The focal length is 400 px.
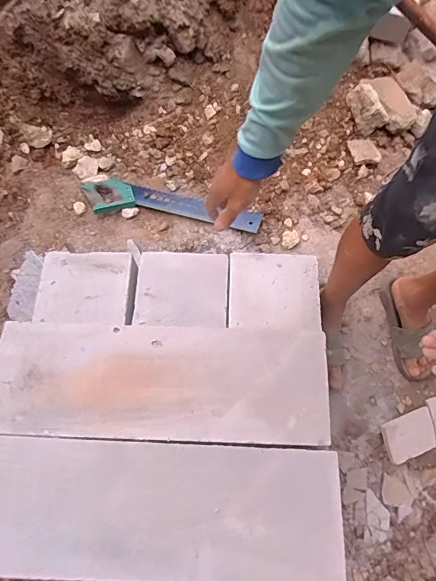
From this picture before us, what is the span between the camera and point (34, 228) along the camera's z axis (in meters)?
1.142

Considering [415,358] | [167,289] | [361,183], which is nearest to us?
[167,289]

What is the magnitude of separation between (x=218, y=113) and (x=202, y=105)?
0.053 m

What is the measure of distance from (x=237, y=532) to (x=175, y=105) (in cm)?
108.2

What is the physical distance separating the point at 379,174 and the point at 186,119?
1.925 ft

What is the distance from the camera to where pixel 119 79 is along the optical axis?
1.140 metres

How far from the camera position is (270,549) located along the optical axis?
0.623 m

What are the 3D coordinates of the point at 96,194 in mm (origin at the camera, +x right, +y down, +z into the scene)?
(-345, -274, 1144)

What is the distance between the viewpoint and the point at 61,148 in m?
1.245

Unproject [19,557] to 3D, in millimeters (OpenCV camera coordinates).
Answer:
(-299, 403, 607)

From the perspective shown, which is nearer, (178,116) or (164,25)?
(164,25)

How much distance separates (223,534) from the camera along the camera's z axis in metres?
0.633

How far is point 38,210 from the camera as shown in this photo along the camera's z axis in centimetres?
116.8

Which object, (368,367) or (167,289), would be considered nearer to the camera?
(167,289)

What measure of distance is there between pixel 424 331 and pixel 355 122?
1.995ft

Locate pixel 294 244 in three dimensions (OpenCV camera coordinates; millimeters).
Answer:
(206, -124, 1082)

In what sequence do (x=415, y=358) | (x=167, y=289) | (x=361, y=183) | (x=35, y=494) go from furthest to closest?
(x=361, y=183) > (x=415, y=358) > (x=167, y=289) > (x=35, y=494)

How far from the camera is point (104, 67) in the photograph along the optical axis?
111.4 centimetres

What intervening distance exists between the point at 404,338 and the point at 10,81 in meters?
1.349

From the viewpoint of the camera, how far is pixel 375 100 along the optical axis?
1.121 m

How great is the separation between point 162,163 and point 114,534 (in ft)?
3.065

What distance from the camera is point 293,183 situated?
1.130 metres

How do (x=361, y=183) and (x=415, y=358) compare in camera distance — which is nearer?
(x=415, y=358)
